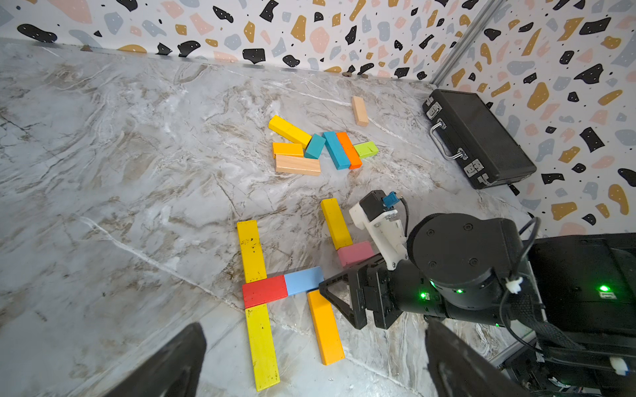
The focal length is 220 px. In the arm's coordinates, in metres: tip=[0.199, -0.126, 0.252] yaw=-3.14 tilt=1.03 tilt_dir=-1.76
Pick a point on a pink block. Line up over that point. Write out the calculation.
Pink block: pixel (352, 254)
Where the gripper would land: (258, 343)
Offset right in the picture ≈ 0.140 m
Offset up in the picture ≈ 0.123 m
Picture right, in the arm's axes = (cos(yaw), sin(yaw)) = (cos(-3.14), sin(-3.14)) = (-1.000, -0.002)
Picture up, in the arm's axes = (-sin(yaw), cos(yaw)) = (0.002, -1.000)
Move = offset right × picture right + offset up × picture up = 0.140 × (-1.000, -0.002) + 0.123 × (0.002, -1.000) = (-0.140, -0.123) m
Target = tip + move = (0.199, -0.126) + (-0.140, -0.123) = (0.059, -0.249) m
Distance to move = √((-0.140)² + (-0.123)²) = 0.186 m
Lined up before moving (within 0.02 m)? 0.186 ≥ 0.02, so no
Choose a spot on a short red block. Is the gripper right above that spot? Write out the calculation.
Short red block: pixel (268, 290)
Where the gripper would land: (258, 343)
Offset right in the picture ≈ 0.005 m
Offset up in the picture ≈ 0.061 m
Picture right, in the arm's axes = (cos(yaw), sin(yaw)) = (cos(-3.14), sin(-3.14)) = (-1.000, -0.002)
Picture up, in the arm's axes = (-sin(yaw), cos(yaw)) = (0.002, -1.000)
Move = offset right × picture right + offset up × picture up = 0.005 × (-1.000, -0.002) + 0.061 × (0.002, -1.000) = (-0.005, -0.061) m
Target = tip + move = (0.199, -0.126) + (-0.005, -0.061) = (0.194, -0.187) m
Distance to move = √((-0.005)² + (-0.061)²) = 0.061 m
Lined up (within 0.02 m)? 0.061 ≥ 0.02, so no
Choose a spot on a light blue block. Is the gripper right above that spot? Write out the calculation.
Light blue block: pixel (316, 144)
Where the gripper would land: (258, 343)
Offset right in the picture ≈ 0.078 m
Offset up in the picture ≈ 0.343 m
Picture right, in the arm's axes = (cos(yaw), sin(yaw)) = (cos(-3.14), sin(-3.14)) = (-1.000, -0.002)
Picture up, in the arm's axes = (-sin(yaw), cos(yaw)) = (0.002, -1.000)
Move = offset right × picture right + offset up × picture up = 0.078 × (-1.000, -0.002) + 0.343 × (0.002, -1.000) = (-0.077, -0.343) m
Target = tip + move = (0.199, -0.126) + (-0.077, -0.343) = (0.122, -0.469) m
Distance to move = √((-0.077)² + (-0.343)²) = 0.352 m
Lined up (within 0.02 m)? 0.352 ≥ 0.02, so no
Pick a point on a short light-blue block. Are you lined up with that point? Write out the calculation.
Short light-blue block: pixel (303, 280)
Where the gripper would land: (258, 343)
Offset right in the picture ≈ 0.056 m
Offset up in the picture ≈ 0.077 m
Picture right, in the arm's axes = (cos(yaw), sin(yaw)) = (cos(-3.14), sin(-3.14)) = (-1.000, -0.002)
Picture up, in the arm's axes = (-sin(yaw), cos(yaw)) = (0.002, -1.000)
Move = offset right × picture right + offset up × picture up = 0.056 × (-1.000, -0.002) + 0.077 × (0.002, -1.000) = (-0.056, -0.077) m
Target = tip + move = (0.199, -0.126) + (-0.056, -0.077) = (0.143, -0.203) m
Distance to move = √((-0.056)² + (-0.077)²) = 0.095 m
Lined up (within 0.02 m)? 0.095 ≥ 0.02, so no
